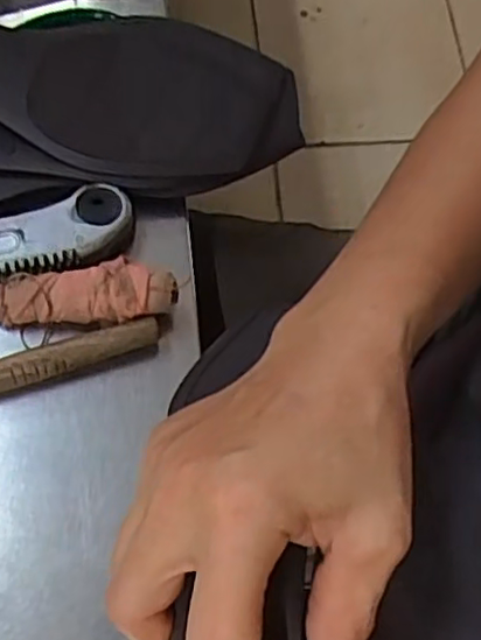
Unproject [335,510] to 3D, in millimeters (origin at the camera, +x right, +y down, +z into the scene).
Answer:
(29, 59, 221)

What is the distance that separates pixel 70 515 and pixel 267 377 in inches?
5.50

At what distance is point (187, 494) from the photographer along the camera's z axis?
0.219 metres

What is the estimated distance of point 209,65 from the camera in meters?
0.423

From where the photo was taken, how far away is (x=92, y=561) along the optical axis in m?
0.326

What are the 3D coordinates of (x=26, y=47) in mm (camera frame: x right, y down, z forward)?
(-116, -143, 409)

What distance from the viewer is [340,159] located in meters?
1.492

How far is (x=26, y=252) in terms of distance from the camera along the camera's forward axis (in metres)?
0.371

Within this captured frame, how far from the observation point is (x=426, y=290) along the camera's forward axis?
0.884 ft

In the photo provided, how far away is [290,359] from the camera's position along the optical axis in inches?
10.02

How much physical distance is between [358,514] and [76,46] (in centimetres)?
30.6

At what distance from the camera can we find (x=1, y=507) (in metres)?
0.332

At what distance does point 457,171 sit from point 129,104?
180 millimetres

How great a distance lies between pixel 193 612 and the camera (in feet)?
0.669

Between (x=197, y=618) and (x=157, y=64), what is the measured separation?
1.019ft

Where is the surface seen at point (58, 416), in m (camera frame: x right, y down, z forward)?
(-0.090, 0.048, 0.354)
